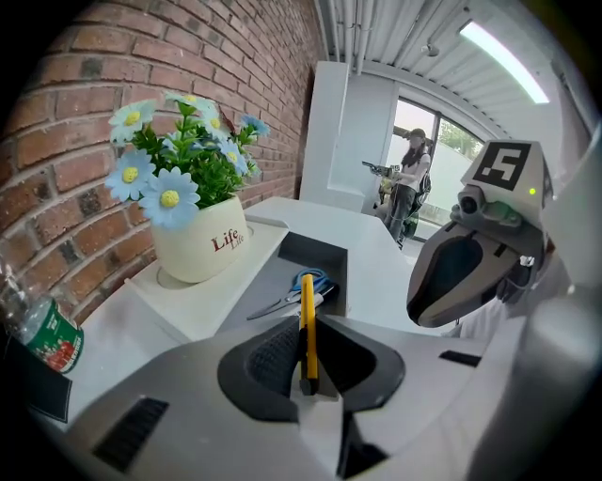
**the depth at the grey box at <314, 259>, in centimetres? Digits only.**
30.5

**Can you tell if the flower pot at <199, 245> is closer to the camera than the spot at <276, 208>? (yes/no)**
yes

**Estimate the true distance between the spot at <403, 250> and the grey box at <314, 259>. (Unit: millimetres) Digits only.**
2472

